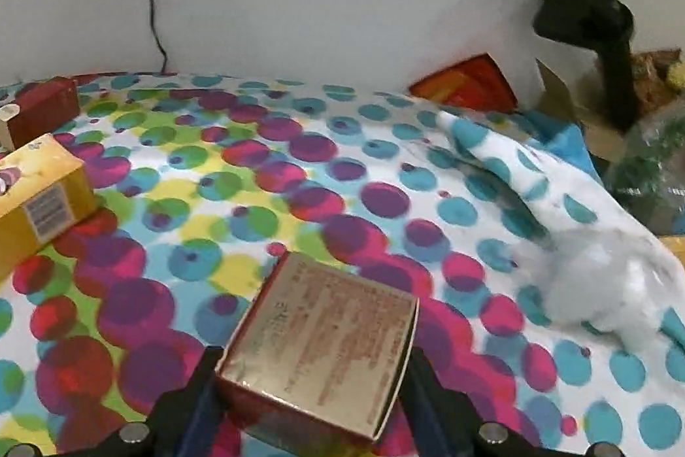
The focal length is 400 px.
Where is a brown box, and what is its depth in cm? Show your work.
Position in the image: (319, 351)
Edge pixels: (237, 326), (398, 393)
Span in pixels = √((398 − 237)² + (393 − 326)²) = 174 px
Real span ≈ 4.2 cm
Depth = focal length × real span / span in pixels = 400 × 4.2 / 174 = 9.7 cm
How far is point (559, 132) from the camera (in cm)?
25.6
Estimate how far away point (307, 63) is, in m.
0.30
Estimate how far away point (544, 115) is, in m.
0.29
